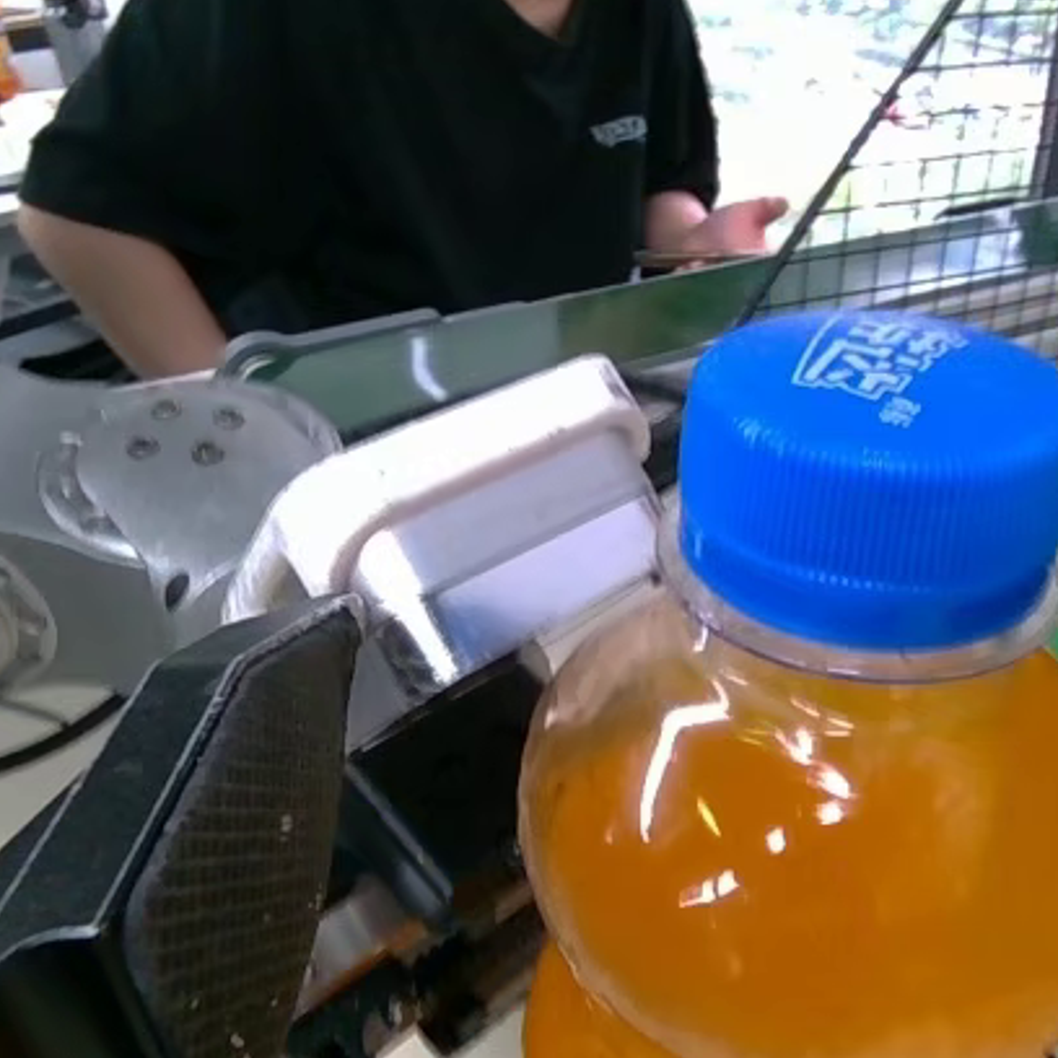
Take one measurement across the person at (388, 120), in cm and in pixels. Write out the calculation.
Actual size ~ 59.0 cm
Edge pixels: (21, 196), (701, 56)
Size in the image = sqrt((701 - 21)**2 + (196 - 56)**2) = 694 px
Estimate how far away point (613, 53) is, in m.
0.847
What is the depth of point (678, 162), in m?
0.963
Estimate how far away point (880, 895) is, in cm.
7.6
